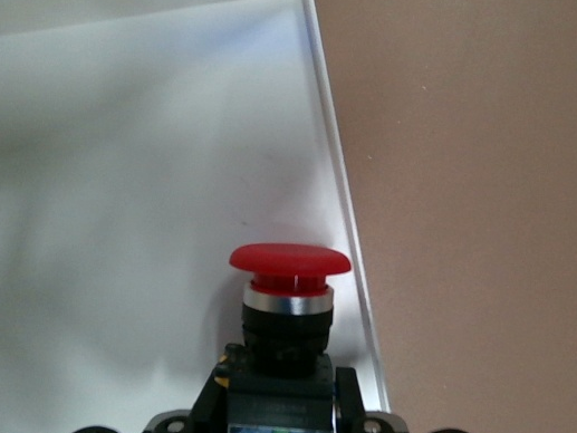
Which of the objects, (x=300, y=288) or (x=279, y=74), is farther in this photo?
(x=279, y=74)

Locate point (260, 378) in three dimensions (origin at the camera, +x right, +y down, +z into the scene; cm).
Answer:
(-0.8, 4.9, 12.9)

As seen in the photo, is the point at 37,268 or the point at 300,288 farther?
the point at 37,268

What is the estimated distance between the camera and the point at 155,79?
0.525 feet

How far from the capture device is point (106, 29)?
158 millimetres

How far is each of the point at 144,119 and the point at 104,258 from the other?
2.05 inches

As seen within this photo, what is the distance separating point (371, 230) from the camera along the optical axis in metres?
0.300

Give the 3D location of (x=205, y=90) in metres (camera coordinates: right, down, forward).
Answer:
(-0.030, -0.045, 0.161)

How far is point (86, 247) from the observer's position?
6.31 inches

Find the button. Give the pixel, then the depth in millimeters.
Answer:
[288,304], 131 millimeters

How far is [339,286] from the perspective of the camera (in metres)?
0.158

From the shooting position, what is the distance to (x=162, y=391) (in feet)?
0.527

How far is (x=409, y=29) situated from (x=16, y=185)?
0.259 metres

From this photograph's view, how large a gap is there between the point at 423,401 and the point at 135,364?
22.2 centimetres

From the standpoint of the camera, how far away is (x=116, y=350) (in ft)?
0.528

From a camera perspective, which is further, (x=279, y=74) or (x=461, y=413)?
(x=461, y=413)

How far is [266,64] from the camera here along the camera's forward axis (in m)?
0.161

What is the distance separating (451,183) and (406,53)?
9.7 cm
